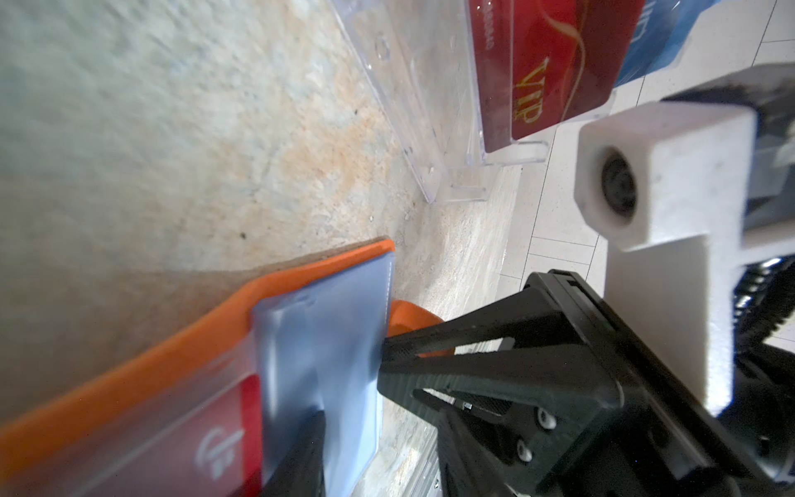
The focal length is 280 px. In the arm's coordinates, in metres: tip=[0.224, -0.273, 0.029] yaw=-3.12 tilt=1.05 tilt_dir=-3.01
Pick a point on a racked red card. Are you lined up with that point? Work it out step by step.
Racked red card: at (559, 64)
Going straight down, the gripper lands at: (340, 404)
Offset right in the picture ≈ 0.081 m
Offset up in the picture ≈ 0.109 m
Picture right, in the arm's axes = (cos(yaw), sin(yaw)) = (cos(-3.12), sin(-3.12)) = (-1.000, -0.022)
Picture up, in the arm's axes = (-sin(yaw), cos(yaw)) = (0.022, -1.000)
Move = offset right × picture right + offset up × picture up = 0.081 × (-1.000, -0.022) + 0.109 × (0.022, -1.000) = (-0.079, -0.111) m
Goal = tip + move = (0.224, -0.273) + (-0.079, -0.111) = (0.145, -0.384) m
Distance to move = √((-0.079)² + (-0.111)²) = 0.136 m
Lined up (within 0.02 m)? 0.136 ≥ 0.02, so no
